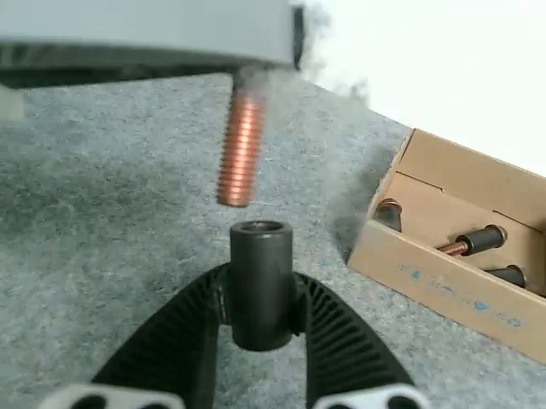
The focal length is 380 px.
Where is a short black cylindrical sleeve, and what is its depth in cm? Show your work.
Position in the image: (260, 276)
Endpoints: (260, 220), (260, 351)
Apparent span = 351 - 220 = 131 px
Physical span ~ 4.0 cm
Distance = focal length * physical span / apparent span = 380 * 4.0 / 131 = 11.6 cm
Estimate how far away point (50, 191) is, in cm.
29.8
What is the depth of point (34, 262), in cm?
25.2
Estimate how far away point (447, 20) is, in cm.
39.7
